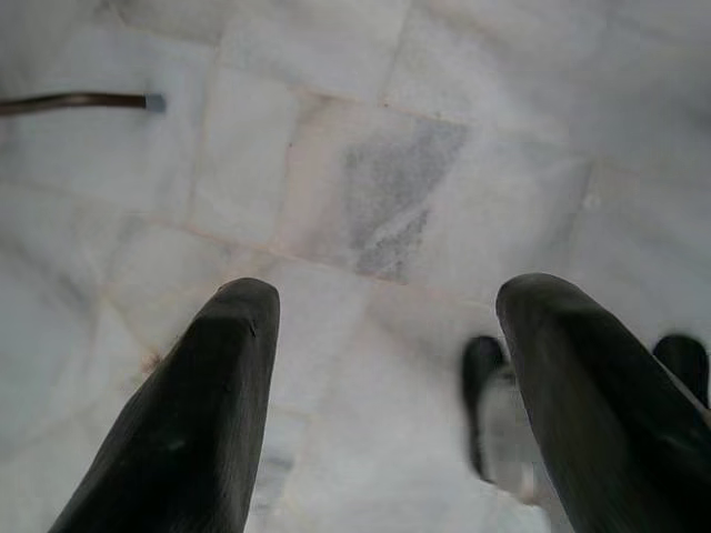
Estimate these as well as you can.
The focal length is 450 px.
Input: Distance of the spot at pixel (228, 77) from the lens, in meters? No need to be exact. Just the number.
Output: 0.69
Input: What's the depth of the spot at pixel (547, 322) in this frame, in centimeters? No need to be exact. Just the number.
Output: 8
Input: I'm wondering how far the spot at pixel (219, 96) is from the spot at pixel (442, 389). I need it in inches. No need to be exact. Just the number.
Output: 22
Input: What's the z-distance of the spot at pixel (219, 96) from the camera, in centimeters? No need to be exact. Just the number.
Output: 69
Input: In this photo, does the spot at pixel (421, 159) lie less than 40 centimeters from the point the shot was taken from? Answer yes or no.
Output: no
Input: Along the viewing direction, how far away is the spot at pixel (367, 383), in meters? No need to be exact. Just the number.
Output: 0.66
